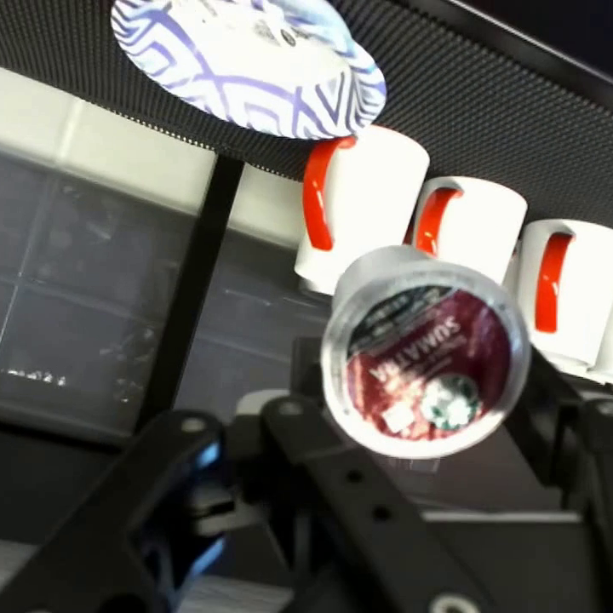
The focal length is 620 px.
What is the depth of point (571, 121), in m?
0.364
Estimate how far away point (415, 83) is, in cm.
36.9
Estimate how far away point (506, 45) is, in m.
0.310
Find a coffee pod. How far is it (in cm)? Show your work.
Position in the image: (426, 361)
Opposite edges: (326, 328), (522, 391)
Apparent span = sqrt((522 - 326)**2 + (391 - 328)**2) = 206 px
Physical span ~ 4.8 cm
Distance = focal length * physical span / apparent span = 620 * 4.8 / 206 = 14.4 cm
